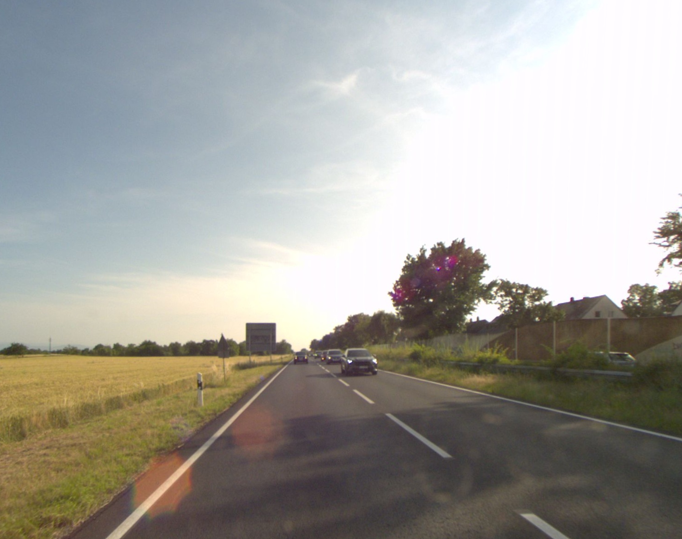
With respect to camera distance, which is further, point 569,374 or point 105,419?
point 569,374

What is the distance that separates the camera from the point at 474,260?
75.5 metres

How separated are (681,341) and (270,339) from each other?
35777 mm

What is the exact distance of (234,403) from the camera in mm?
12519

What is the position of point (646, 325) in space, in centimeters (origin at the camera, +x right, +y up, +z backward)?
(1828, -364, -2726)

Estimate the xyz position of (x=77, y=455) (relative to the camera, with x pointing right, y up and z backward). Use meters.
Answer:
(-4.46, -3.08, -6.21)

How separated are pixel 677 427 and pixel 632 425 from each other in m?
0.68

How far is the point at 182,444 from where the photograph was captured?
7.03m

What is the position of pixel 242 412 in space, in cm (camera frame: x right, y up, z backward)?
(-272, -384, -1072)

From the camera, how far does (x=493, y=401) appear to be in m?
12.2

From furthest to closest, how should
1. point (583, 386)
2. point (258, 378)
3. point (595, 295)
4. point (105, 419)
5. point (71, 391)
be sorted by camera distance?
1. point (595, 295)
2. point (258, 378)
3. point (71, 391)
4. point (583, 386)
5. point (105, 419)

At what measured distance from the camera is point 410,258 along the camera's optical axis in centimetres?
7713

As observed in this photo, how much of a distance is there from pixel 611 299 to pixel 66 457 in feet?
254

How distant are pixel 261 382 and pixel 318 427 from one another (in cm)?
1402

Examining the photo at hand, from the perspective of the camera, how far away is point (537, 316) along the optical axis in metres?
45.3

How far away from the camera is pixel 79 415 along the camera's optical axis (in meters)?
11.1

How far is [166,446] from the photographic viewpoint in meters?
6.77

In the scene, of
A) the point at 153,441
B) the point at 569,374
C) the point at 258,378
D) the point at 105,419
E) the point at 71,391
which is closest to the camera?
the point at 153,441

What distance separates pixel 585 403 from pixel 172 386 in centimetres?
1805

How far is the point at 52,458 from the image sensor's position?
6091 millimetres

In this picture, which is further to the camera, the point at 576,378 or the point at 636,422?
the point at 576,378

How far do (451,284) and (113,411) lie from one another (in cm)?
6043

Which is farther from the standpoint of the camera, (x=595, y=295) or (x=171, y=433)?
(x=595, y=295)
